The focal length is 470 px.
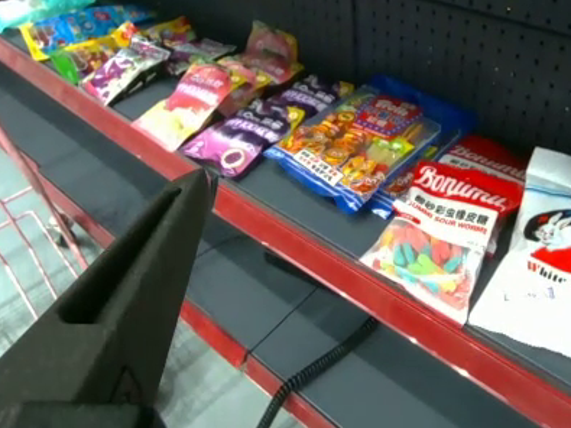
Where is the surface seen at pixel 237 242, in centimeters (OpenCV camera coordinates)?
(-10.1, 6.5, 111.3)

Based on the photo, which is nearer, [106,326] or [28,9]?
[106,326]

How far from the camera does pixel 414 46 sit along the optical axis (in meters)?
0.654

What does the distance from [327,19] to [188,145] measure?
11.65 inches

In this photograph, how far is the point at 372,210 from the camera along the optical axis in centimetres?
56.4

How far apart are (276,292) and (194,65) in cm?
47.6

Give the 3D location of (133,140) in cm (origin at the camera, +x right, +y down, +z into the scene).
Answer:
(-22.6, -11.2, 76.9)

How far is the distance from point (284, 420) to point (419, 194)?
61.6 cm

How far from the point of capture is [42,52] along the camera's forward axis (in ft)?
3.088

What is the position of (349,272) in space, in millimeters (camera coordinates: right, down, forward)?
(72, 65, 523)

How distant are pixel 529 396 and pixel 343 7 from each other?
0.579 meters

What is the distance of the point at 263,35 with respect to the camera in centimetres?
86.8

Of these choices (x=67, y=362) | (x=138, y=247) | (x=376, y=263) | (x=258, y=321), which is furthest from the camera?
(x=258, y=321)

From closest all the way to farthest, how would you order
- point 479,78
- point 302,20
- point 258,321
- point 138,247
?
point 138,247 → point 479,78 → point 302,20 → point 258,321

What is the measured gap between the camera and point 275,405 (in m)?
0.866

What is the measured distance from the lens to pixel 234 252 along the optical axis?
1.098 meters

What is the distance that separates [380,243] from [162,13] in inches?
32.12

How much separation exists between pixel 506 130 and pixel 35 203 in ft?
4.133

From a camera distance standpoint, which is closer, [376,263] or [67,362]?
[67,362]

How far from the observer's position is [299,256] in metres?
0.572

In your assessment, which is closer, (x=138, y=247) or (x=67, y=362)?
(x=67, y=362)

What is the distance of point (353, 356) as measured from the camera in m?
0.891

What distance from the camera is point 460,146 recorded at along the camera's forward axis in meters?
0.615
